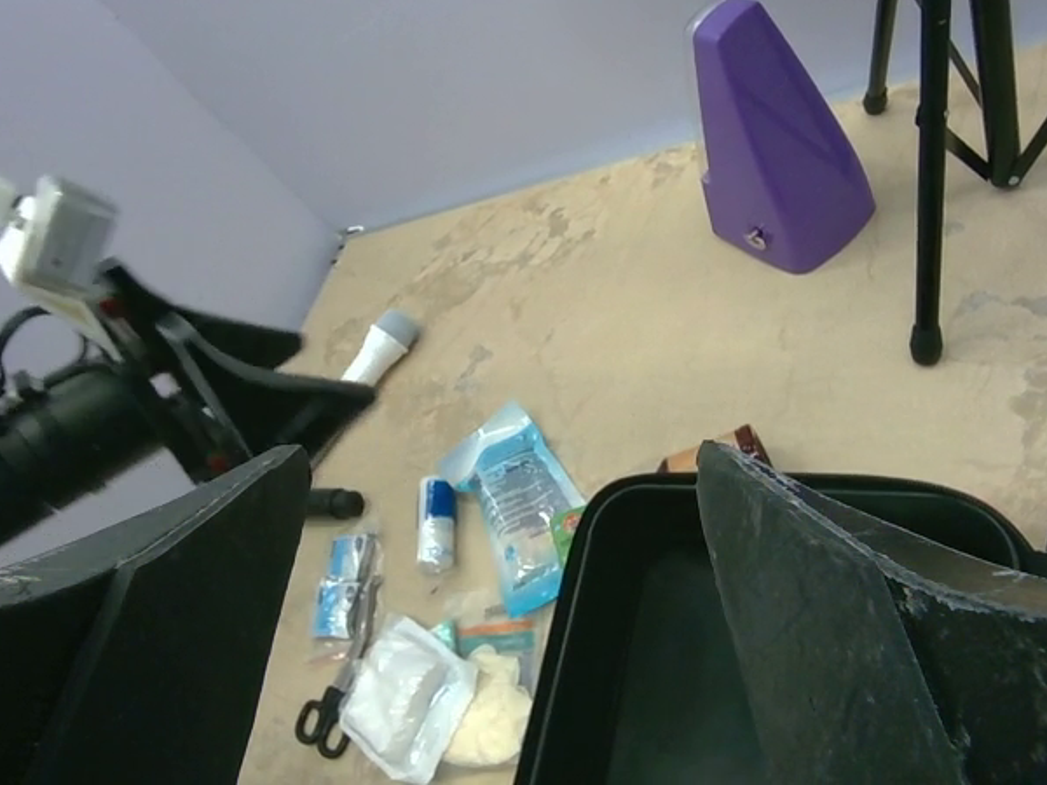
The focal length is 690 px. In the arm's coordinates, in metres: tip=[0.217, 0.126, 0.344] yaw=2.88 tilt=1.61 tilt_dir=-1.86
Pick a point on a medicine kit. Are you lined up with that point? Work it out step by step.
Medicine kit: pixel (665, 663)
Spot straight below the gripper: (856, 765)
Gap right in the image: about -0.092 m
Gap up in the image: about 0.068 m
Image right, in the arm's axes = (cos(yaw), sin(yaw)) = (cos(2.88), sin(2.88)) = (-0.966, 0.259)
Image up, in the arm's axes = (-sin(yaw), cos(yaw)) = (-0.259, -0.966)
Move = gap right * image right + gap up * image up = -0.092 * (-0.966, 0.259) + 0.068 * (-0.259, -0.966) = (0.071, -0.090) m
Target = tip + move = (0.217, 0.126) + (0.071, -0.090) = (0.288, 0.036) m
Distance to move = sqrt(0.071^2 + (-0.090)^2) = 0.115 m
Lined up (within 0.02 m)? 0.115 >= 0.02, so no
